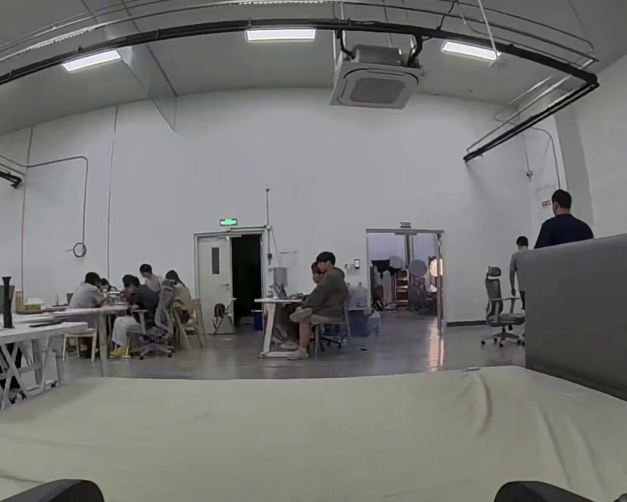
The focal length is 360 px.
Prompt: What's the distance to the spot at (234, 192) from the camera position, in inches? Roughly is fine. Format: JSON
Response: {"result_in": 288}

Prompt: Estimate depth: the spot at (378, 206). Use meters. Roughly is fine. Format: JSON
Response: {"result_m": 7.50}

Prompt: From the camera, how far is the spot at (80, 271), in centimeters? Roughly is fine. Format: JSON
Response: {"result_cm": 680}

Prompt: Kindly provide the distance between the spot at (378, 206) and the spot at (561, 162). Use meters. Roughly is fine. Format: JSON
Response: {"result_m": 4.19}

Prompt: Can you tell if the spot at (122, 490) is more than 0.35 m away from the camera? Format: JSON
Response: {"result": true}

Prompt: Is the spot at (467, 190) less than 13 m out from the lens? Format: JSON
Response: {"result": true}

